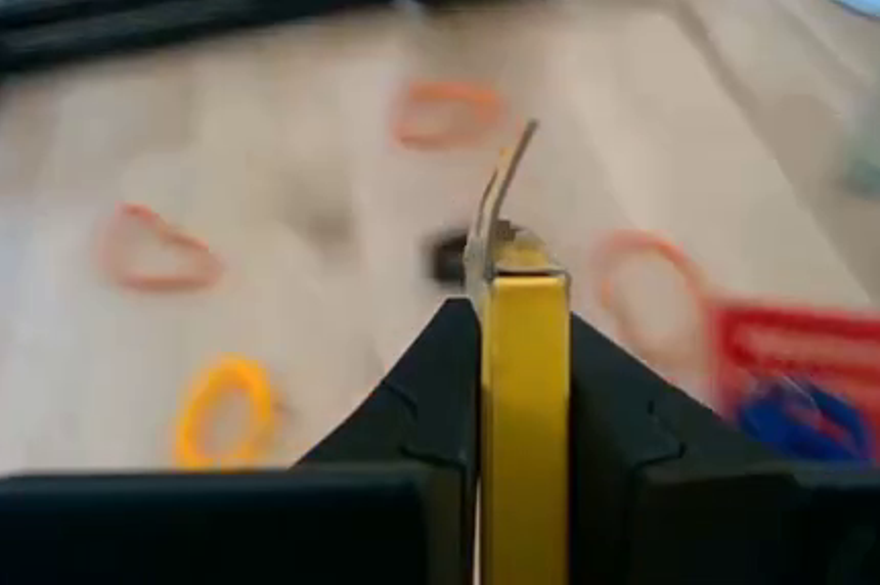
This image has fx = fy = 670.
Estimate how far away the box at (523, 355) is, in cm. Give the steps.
Real size ≈ 1.0 cm
Opposite edges: (481, 357), (569, 354)
Size in the image = sqrt((569 - 481)^2 + (357 - 354)^2) = 88 px
Distance from the camera = focal length * real size / size in the image = 670 * 1.0 / 88 = 7.6 cm
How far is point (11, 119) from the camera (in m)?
0.44
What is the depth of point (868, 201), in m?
0.35
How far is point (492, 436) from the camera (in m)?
0.07
